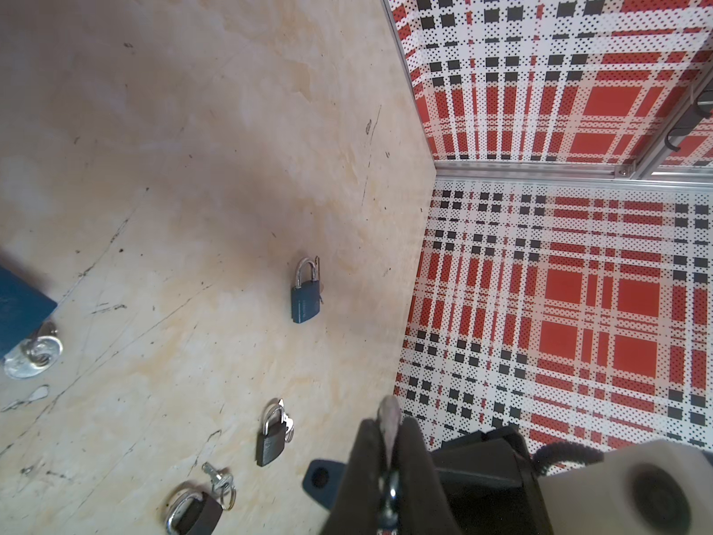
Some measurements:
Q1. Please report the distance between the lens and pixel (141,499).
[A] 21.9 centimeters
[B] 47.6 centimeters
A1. [A] 21.9 centimeters

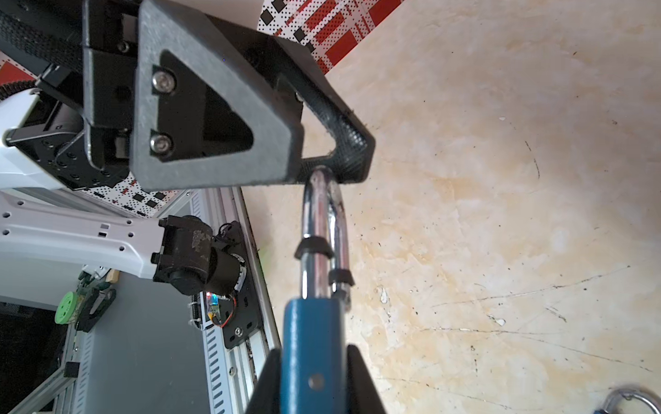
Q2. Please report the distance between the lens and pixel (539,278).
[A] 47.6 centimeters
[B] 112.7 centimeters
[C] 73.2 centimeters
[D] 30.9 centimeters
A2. [D] 30.9 centimeters

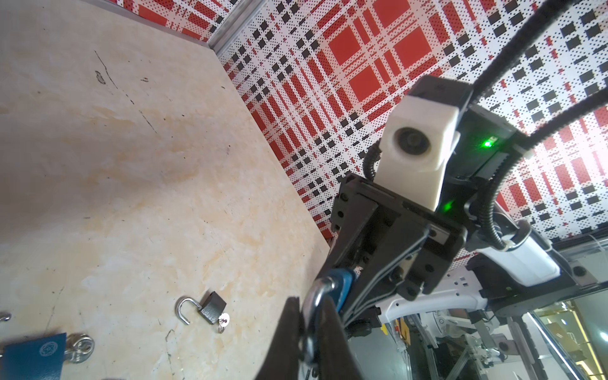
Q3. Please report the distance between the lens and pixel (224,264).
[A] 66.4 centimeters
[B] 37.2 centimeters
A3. [B] 37.2 centimeters

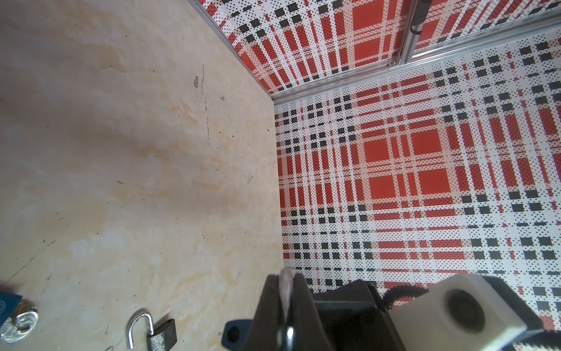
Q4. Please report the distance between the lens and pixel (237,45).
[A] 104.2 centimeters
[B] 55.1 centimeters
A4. [B] 55.1 centimeters

